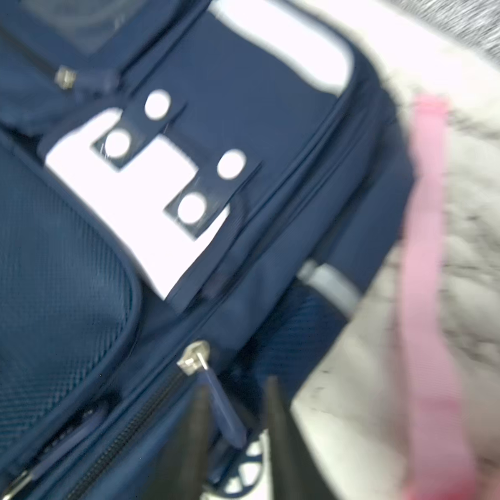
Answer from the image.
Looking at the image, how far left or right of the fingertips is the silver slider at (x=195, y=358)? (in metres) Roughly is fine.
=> 0.02 left
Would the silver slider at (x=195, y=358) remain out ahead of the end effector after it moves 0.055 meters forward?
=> No.
